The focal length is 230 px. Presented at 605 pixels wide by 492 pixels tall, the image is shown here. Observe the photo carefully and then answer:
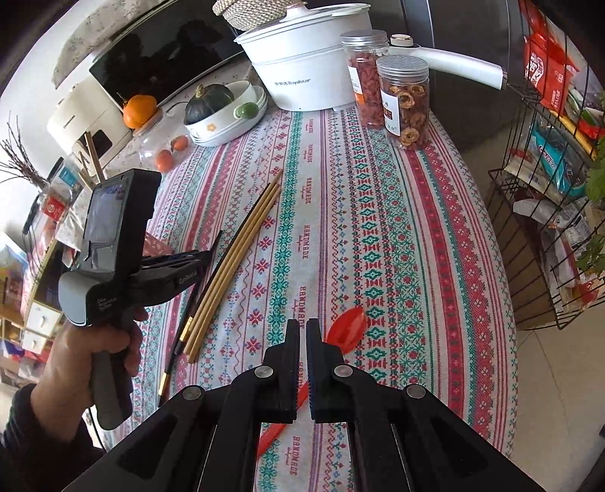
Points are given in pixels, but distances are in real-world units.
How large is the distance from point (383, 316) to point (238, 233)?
18.9 cm

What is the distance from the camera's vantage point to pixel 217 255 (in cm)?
27.7

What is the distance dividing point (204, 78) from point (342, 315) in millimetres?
647

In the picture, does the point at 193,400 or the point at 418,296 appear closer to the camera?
the point at 193,400

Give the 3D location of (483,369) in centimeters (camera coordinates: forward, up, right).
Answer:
(13.4, -8.4, 14.6)

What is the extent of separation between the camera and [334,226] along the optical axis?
0.785 feet

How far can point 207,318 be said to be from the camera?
0.778 ft

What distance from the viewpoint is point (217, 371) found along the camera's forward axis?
21.3 centimetres

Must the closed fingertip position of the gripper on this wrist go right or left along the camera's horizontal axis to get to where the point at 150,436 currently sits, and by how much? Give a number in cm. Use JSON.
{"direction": "left", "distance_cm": 4.7}

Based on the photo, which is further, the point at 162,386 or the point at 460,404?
the point at 162,386

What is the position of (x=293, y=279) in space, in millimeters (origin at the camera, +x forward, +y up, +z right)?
(230, -13, -10)

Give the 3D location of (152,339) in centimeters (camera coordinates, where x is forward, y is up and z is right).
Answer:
(25.8, -10.0, -20.6)

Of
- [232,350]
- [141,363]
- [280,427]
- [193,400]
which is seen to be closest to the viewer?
[193,400]

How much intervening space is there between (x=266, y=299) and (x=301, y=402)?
0.349 feet

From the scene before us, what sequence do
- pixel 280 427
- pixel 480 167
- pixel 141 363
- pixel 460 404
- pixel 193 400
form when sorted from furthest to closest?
1. pixel 480 167
2. pixel 141 363
3. pixel 280 427
4. pixel 460 404
5. pixel 193 400

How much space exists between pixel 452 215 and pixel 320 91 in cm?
26.3

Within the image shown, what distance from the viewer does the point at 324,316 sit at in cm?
20.5

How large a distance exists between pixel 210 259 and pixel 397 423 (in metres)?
0.271

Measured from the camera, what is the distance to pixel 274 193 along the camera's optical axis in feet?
0.936

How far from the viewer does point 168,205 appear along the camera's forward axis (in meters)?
0.361

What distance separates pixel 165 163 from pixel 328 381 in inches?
20.46

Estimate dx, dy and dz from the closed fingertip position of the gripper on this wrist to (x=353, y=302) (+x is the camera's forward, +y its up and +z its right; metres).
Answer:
(0.072, 0.004, 0.043)

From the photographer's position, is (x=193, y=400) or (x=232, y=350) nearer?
(x=193, y=400)

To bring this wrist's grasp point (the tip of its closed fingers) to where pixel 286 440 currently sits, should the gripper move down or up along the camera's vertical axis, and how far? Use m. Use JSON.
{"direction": "down", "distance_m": 0.117}

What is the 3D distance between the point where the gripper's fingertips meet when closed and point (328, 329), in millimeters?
74

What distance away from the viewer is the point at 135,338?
147mm

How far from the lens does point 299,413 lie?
0.569ft
